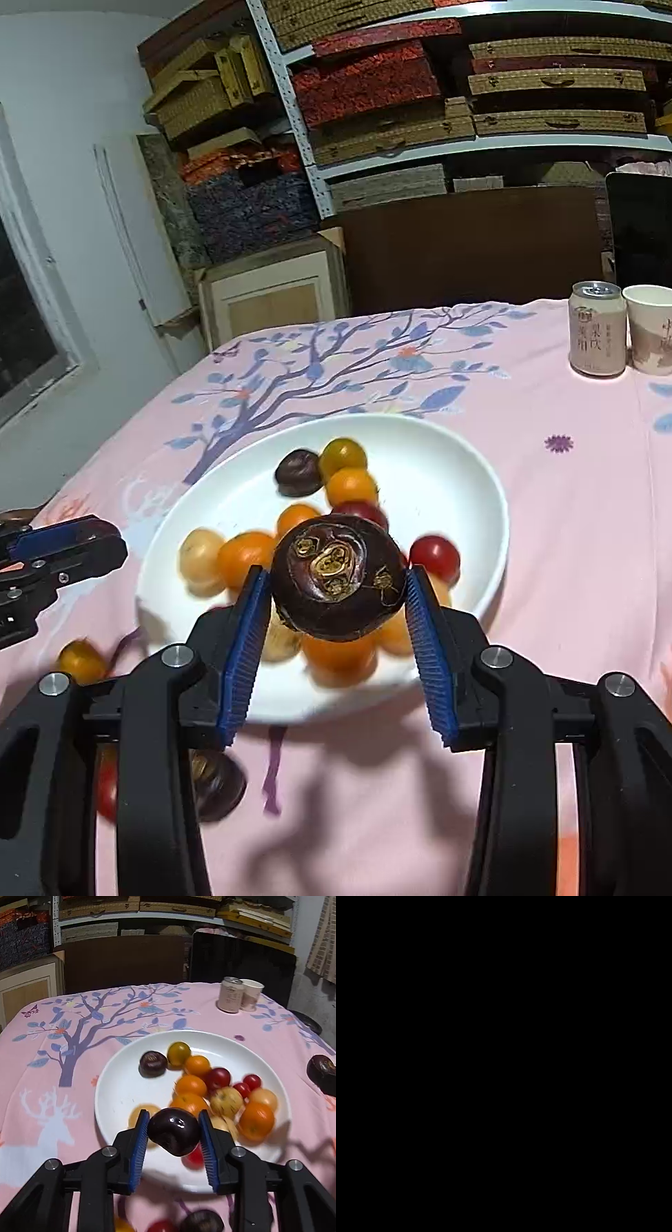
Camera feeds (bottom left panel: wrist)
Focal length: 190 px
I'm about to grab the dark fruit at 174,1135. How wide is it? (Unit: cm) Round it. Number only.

3

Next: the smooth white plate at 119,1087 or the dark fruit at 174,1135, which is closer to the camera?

dark fruit

